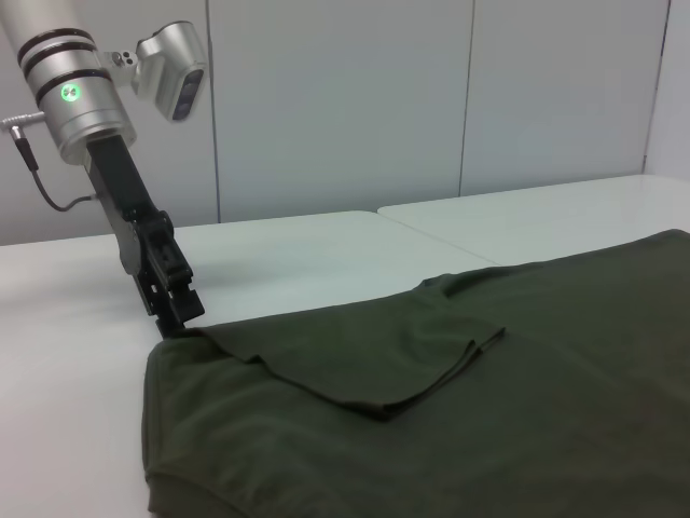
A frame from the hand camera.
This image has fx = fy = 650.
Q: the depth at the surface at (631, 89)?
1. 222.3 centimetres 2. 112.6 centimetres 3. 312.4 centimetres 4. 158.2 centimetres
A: 2. 112.6 centimetres
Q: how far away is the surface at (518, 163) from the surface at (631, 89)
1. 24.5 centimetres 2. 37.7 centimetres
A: 1. 24.5 centimetres
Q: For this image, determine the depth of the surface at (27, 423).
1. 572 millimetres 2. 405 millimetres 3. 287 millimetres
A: 2. 405 millimetres
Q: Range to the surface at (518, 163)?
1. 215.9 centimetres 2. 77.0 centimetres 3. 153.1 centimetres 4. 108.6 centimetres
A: 4. 108.6 centimetres
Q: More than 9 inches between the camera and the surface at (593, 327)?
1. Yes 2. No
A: 1. Yes
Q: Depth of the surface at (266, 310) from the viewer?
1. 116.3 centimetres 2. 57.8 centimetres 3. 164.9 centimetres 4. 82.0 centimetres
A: 2. 57.8 centimetres
